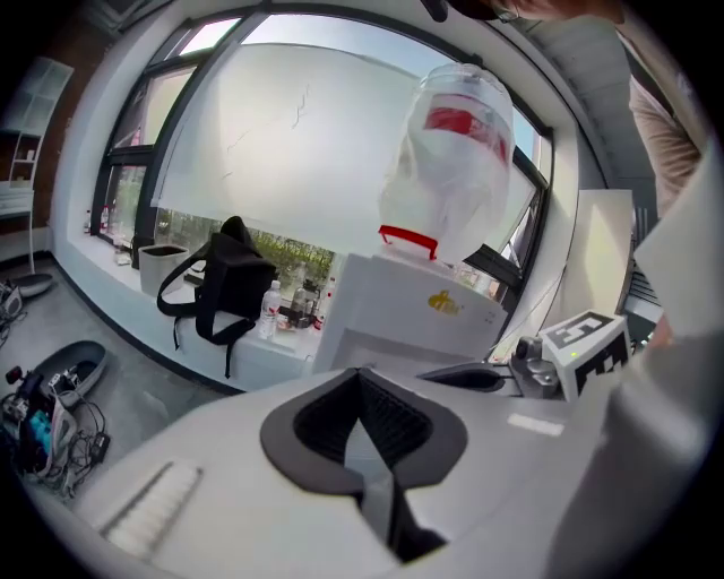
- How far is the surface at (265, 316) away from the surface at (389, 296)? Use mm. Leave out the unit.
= 597
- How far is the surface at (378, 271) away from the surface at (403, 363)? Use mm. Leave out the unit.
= 155
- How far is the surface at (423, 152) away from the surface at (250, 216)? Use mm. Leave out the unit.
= 887
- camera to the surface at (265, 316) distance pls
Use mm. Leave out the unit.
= 627
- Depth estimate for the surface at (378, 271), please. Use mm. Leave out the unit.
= 205
